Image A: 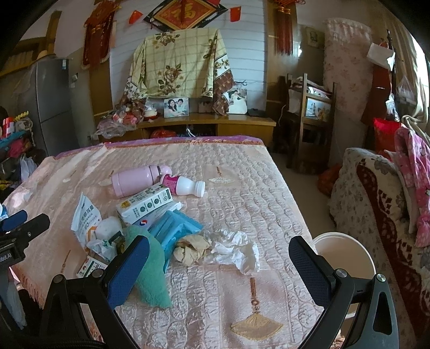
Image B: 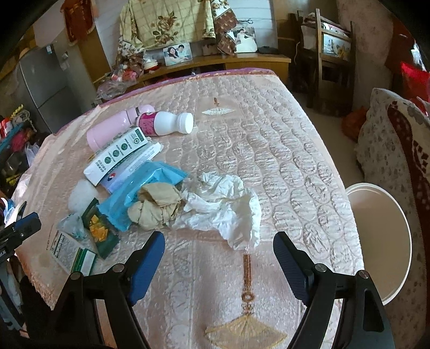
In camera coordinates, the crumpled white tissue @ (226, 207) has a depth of 6.8 inches.
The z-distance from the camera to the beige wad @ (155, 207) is 6.4 inches.
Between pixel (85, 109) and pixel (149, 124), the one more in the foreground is pixel (149, 124).
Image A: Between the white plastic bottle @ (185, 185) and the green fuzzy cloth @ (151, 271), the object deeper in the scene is the white plastic bottle.
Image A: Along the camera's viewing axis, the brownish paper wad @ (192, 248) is 9.8 inches out.
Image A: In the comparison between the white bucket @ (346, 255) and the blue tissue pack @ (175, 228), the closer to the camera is the blue tissue pack.
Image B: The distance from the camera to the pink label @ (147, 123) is 10.7 inches.
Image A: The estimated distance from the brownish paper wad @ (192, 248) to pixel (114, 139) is 62.8 inches.
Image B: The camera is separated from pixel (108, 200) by 7.9 inches.
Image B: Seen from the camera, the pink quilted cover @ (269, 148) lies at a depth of 9.4 inches.
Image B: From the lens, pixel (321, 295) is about 1.9 inches away.
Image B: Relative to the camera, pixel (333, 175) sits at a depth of 7.5 inches.
